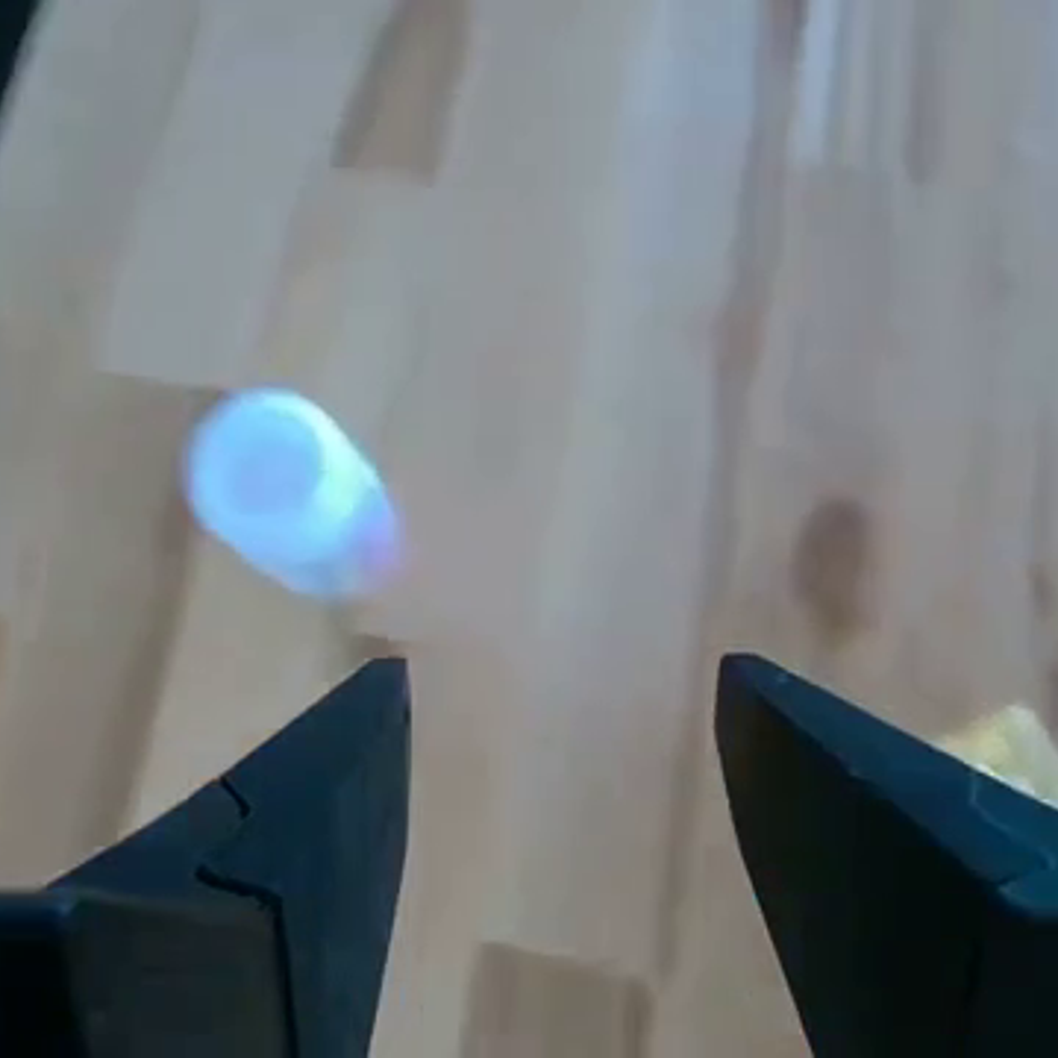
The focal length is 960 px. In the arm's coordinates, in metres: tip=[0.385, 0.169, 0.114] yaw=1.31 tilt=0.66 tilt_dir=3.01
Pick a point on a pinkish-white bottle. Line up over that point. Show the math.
Pinkish-white bottle: at (277, 492)
Where the gripper would land: (588, 755)
Error right in the image ≈ -0.056 m
Error up in the image ≈ 0.044 m
Image right, in the arm's axes = (cos(yaw), sin(yaw)) = (cos(1.31), sin(1.31)) = (0.258, 0.966)
Image up, in the arm's axes = (-sin(yaw), cos(yaw)) = (-0.966, 0.258)
Move = error right * image right + error up * image up = -0.056 * (0.258, 0.966) + 0.044 * (-0.966, 0.258) = (-0.057, -0.043) m
Goal = tip + move = (0.385, 0.169) + (-0.057, -0.043) = (0.328, 0.126) m
Distance to move = sqrt((-0.057)^2 + (-0.043)^2) = 0.071 m
Lined up to begin with (within 0.02 m)? 0.071 >= 0.02, so no
